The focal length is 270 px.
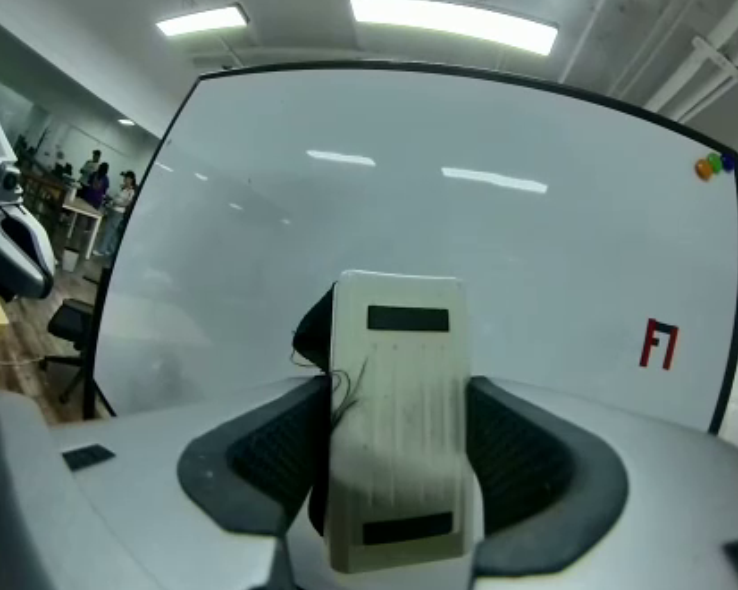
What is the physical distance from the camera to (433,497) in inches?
3.27

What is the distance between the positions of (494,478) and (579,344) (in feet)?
0.89

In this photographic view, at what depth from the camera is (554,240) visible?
0.27 m

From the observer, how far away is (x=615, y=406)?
23.6 cm

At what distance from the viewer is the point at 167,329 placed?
1.504ft

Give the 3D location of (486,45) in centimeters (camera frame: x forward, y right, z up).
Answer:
(156.7, 97.8, 209.6)

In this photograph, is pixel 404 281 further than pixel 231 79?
No

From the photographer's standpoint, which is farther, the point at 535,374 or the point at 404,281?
the point at 535,374

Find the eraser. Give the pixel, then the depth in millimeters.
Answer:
[397, 415], 92 millimeters

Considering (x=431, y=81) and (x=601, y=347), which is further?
(x=431, y=81)

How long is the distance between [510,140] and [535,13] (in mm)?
2072

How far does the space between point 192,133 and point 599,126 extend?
79.7 cm

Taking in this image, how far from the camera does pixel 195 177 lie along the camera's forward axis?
1.556 ft

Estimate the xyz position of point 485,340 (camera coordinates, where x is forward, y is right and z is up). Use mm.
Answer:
(292, 130, -55)

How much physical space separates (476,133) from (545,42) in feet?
4.73

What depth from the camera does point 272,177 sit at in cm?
40.5

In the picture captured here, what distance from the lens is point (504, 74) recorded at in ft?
0.96

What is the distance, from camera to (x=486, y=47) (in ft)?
5.19
